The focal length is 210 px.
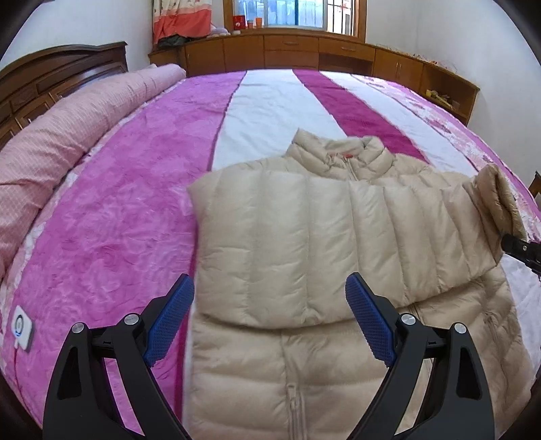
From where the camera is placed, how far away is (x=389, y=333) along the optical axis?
0.062 m

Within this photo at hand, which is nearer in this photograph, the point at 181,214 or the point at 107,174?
the point at 181,214

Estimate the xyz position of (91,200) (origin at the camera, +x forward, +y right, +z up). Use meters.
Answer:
(0.306, -0.356, 0.043)

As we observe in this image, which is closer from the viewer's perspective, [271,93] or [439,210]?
[439,210]

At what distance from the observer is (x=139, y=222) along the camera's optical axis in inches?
10.53

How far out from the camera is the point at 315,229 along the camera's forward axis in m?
0.185

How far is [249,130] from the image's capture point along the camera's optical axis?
16.81 inches

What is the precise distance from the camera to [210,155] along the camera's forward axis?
1.211ft

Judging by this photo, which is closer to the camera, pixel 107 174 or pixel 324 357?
pixel 324 357

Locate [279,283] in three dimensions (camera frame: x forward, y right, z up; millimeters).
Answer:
(164, 8, -50)

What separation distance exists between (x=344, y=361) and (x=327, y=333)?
1.18 inches

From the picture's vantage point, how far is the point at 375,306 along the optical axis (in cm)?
7.8

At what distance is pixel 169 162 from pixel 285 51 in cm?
186.2

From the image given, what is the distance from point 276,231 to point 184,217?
0.155 meters

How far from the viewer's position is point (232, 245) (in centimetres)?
17.8

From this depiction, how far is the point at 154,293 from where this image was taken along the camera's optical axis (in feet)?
0.647

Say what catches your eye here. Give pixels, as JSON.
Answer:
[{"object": "dark wooden headboard", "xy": [61, 74]}, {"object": "small white controller", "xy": [22, 330]}, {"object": "rolled pink quilt", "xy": [68, 135]}]

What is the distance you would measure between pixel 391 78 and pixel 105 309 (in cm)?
245.9
